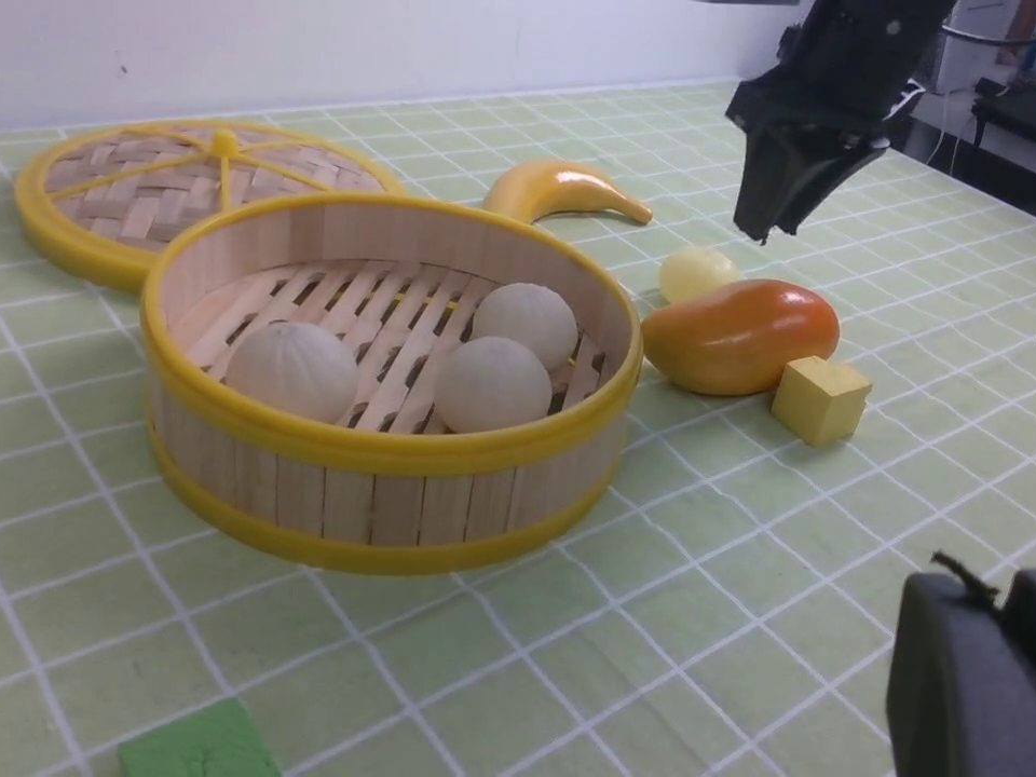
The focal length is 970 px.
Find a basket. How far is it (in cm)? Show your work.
Location: (378, 494)
Endpoints: (147, 383), (636, 383)
Size in the image = 636 - 147 = 489 px
Actual size: about 20.0 cm
Depth = focal length * actual size / size in the image = 970 * 20.0 / 489 = 39.7 cm
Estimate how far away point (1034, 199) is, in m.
1.214
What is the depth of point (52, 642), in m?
0.336
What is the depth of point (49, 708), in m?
0.316
